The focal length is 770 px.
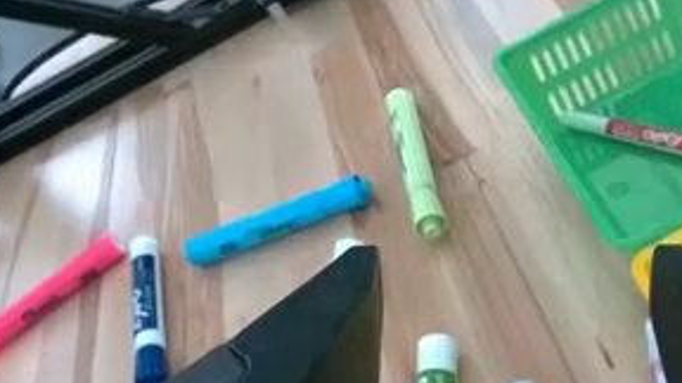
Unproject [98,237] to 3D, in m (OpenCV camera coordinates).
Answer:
(-0.169, 0.031, 0.573)

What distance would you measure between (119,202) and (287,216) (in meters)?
0.184

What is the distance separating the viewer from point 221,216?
518mm

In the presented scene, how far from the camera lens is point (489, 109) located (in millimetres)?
456

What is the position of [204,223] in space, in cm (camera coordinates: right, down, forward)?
(-8.7, 2.0, 52.1)

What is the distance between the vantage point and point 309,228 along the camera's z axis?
465 millimetres

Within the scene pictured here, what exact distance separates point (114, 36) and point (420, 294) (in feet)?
1.346

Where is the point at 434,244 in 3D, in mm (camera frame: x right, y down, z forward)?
(50, 28, 407)

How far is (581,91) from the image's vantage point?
1.333 feet

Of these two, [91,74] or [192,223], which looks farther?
[91,74]

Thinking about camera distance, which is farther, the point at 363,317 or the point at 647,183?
the point at 647,183

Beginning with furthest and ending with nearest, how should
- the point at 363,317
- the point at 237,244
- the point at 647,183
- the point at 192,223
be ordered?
the point at 192,223, the point at 237,244, the point at 647,183, the point at 363,317

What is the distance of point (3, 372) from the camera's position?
1.714 feet

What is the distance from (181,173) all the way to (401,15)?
19.9 centimetres

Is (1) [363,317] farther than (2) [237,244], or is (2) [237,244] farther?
(2) [237,244]

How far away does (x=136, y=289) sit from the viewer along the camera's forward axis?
0.483 m

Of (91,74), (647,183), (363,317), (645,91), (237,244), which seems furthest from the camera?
(91,74)

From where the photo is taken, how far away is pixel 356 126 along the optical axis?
0.508 m

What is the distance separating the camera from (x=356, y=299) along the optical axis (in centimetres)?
8.8

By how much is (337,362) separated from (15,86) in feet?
2.630

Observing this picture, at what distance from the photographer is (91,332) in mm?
504

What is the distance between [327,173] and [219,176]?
95mm

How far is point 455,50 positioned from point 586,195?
229mm
